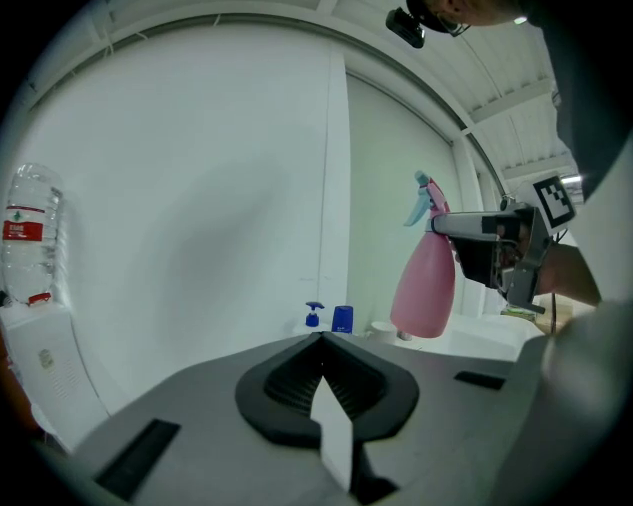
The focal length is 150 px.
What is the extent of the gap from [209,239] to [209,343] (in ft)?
0.888

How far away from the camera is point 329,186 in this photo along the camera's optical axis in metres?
0.444

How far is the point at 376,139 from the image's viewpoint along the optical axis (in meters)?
0.722

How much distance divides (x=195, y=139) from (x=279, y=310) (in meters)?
0.558

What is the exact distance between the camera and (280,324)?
14.99 inches

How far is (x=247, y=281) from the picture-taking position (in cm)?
35.7

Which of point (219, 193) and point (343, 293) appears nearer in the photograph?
point (219, 193)

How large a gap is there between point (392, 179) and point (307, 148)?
55.4 cm

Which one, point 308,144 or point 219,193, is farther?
point 308,144

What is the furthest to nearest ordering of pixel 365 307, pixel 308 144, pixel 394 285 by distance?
pixel 394 285 > pixel 365 307 > pixel 308 144

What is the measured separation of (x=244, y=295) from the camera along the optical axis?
1.156 feet

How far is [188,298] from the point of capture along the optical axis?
302 millimetres

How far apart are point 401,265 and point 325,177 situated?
1.938ft

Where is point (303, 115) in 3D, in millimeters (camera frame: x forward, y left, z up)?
(425, 47, 489)

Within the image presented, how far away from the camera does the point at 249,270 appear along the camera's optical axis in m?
0.360

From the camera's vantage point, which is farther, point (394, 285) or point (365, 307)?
point (394, 285)

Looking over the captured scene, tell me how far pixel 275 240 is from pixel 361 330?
0.539 metres

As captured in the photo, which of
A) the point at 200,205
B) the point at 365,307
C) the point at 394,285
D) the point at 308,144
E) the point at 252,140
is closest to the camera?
the point at 200,205

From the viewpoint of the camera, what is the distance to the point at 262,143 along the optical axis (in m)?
0.378

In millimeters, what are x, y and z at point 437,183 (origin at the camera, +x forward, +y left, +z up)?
(949, -964, 557)

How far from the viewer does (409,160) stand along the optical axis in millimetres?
821

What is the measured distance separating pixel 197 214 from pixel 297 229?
266mm

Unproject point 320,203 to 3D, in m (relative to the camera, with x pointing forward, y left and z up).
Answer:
(0.433, -0.012, 0.147)
